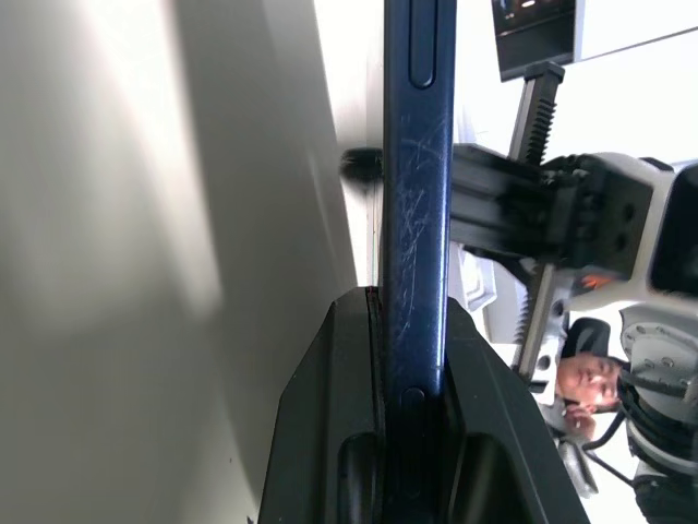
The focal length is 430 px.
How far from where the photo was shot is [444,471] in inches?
2.47

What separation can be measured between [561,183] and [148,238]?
131 millimetres

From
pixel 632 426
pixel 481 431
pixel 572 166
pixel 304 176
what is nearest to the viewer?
pixel 481 431

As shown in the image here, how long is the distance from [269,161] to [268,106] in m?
0.015

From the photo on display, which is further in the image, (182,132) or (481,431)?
(182,132)

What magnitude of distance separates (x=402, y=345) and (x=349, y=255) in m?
0.072

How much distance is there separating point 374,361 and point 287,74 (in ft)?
0.277

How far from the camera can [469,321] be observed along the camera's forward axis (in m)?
0.080

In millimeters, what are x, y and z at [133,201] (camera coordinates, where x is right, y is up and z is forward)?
(-38, 11, 74)

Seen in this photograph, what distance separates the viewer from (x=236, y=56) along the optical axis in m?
0.099

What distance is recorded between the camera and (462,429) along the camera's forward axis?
2.26 inches

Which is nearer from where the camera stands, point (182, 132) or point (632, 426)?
point (182, 132)

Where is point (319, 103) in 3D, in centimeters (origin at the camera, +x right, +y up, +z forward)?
(-0.9, 4.9, 12.8)

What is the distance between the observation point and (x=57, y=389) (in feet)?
0.205

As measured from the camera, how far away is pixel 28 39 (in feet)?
0.201

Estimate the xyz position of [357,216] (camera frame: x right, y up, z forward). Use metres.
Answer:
(0.002, 0.016, 0.140)

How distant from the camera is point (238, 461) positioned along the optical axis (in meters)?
0.085

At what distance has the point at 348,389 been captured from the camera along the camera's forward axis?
0.063 metres

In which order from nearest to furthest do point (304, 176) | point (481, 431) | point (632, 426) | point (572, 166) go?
point (481, 431) < point (304, 176) < point (572, 166) < point (632, 426)

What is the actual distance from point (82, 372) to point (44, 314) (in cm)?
1.1

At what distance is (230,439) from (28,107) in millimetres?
66

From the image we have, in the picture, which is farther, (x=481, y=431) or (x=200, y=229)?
(x=200, y=229)

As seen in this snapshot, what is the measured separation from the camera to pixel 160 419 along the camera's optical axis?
74mm
